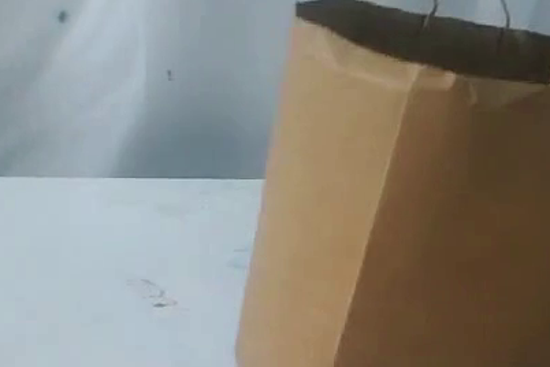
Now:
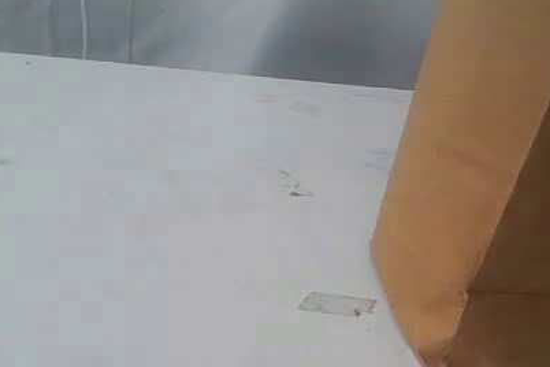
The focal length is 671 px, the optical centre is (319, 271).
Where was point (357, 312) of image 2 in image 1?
out of view
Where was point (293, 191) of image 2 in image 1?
[158, 301]
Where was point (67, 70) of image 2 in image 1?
out of view
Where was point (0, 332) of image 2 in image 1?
out of view
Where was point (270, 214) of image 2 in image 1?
[134, 329]
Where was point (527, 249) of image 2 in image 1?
[370, 366]
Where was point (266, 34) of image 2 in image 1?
[125, 134]
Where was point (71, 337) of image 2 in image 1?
out of view
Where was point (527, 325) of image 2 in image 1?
out of view
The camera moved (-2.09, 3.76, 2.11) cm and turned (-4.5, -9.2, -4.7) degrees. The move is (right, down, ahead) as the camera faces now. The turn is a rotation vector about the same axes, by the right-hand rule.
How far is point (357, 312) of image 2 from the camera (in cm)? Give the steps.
In image 1: out of view, so can't triangulate
Depth: about 42.6 cm
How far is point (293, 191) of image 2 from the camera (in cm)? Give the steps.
In image 1: (158, 301)
Lens distortion: small
Corrected for the turn = (158, 301) rotated by (4.5, 9.2, 4.7) degrees = (269, 240)
Disparity in y = 240 - 191 = 49 px
Pixels from centre = 240 - 271 = -31 px
Depth = (focal length * move down - pixels from centre * move ahead) / disparity = (671 * 3.76 - (-31) * 2.11) / 49 = (2522.96 - (-65.41)) / 49 = 2588.37 / 49 = 52.8 cm
